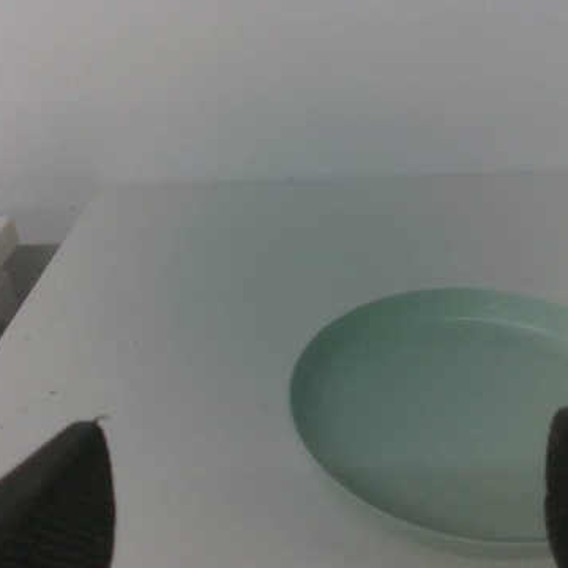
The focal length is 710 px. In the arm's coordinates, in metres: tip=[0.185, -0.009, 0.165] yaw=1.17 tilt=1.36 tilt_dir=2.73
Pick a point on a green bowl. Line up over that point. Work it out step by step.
Green bowl: pixel (488, 414)
Where the gripper would land: below the image
Offset right in the image: about 0.092 m
Offset up in the image: about 0.189 m
Image right, in the arm's axes = (cos(yaw), sin(yaw)) = (cos(1.17), sin(1.17)) = (0.390, 0.921)
Image up, in the arm's axes = (-sin(yaw), cos(yaw)) = (-0.921, 0.390)
Move = offset right * image right + offset up * image up = 0.092 * (0.390, 0.921) + 0.189 * (-0.921, 0.390) = (-0.138, 0.158) m
Goal = tip + move = (0.185, -0.009) + (-0.138, 0.158) = (0.047, 0.149) m
Length of the move = sqrt((-0.138)^2 + 0.158^2) = 0.210 m
Lined up before the move (within 0.02 m)? 0.210 >= 0.02, so no
